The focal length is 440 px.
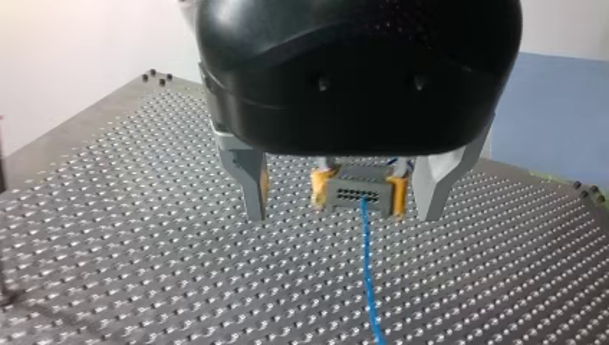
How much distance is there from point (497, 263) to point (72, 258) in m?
0.457

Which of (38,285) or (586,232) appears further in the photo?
(586,232)

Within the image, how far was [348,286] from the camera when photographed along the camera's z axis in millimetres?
438

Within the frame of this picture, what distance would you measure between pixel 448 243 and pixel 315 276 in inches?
7.68

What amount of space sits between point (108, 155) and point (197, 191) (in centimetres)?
12.4

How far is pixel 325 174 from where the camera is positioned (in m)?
0.332

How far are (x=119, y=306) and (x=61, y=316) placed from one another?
4.3 centimetres

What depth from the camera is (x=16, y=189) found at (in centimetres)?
45.4

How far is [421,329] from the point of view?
0.410 meters

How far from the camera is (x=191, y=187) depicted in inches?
20.43

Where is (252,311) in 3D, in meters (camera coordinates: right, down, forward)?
(-0.050, 0.114, 0.387)

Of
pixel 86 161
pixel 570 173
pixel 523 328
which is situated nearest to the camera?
pixel 523 328

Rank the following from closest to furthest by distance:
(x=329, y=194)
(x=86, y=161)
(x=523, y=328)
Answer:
(x=329, y=194) < (x=523, y=328) < (x=86, y=161)

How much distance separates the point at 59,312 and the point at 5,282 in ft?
0.160

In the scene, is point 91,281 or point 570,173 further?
point 570,173

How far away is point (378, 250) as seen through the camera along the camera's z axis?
498 mm

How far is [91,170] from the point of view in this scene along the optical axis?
507mm

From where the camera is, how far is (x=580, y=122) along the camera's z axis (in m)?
0.970

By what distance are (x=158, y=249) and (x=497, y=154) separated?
0.780 metres

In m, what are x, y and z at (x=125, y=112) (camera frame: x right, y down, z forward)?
(-0.266, -0.101, 0.639)

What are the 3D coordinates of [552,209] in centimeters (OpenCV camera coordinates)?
(37.5, 4.2, 67.3)

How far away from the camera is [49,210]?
43.8 cm

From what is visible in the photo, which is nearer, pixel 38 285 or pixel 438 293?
pixel 38 285
